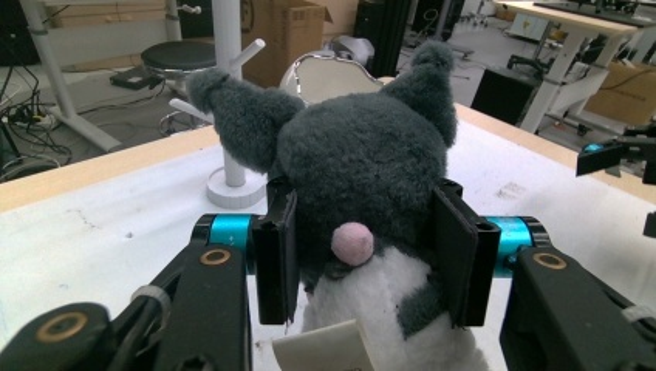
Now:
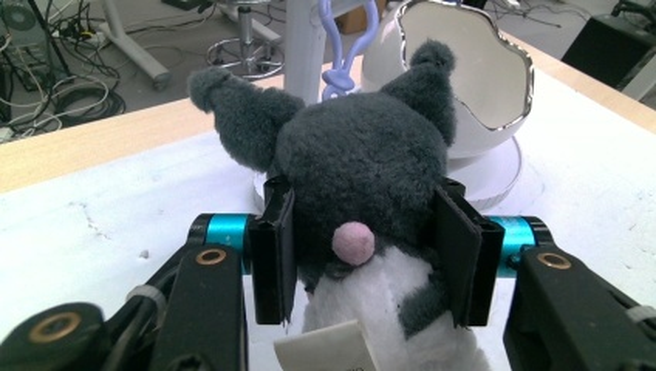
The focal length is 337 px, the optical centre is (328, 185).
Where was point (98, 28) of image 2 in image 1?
[48, 112]
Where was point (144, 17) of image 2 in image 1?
[95, 99]
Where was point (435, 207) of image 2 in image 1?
on the gripper
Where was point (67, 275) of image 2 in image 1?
[72, 252]
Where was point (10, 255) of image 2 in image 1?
[26, 244]
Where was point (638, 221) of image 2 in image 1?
[482, 188]
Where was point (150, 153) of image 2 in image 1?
[126, 176]
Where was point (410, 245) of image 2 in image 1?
on the gripper
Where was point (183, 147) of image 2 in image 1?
[151, 170]
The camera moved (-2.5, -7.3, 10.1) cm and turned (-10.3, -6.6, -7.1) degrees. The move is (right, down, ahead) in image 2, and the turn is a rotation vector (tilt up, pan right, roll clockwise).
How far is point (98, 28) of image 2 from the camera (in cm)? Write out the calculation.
In image 1: (48, 112)
Lens distortion: small
With the camera's turn undone = (48, 112) rotated by (10.3, 6.6, 7.1) degrees = (107, 23)
Shift in x = 107 - 98 = 9 px, too small to triangulate
Estimated depth ~ 150.3 cm
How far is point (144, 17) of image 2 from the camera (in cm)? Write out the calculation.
In image 1: (95, 99)
Lens distortion: small
With the camera's turn undone = (95, 99) rotated by (10.3, 6.6, 7.1) degrees = (150, 13)
Shift in x = 150 - 144 = 6 px, too small to triangulate
Estimated depth ~ 169.7 cm
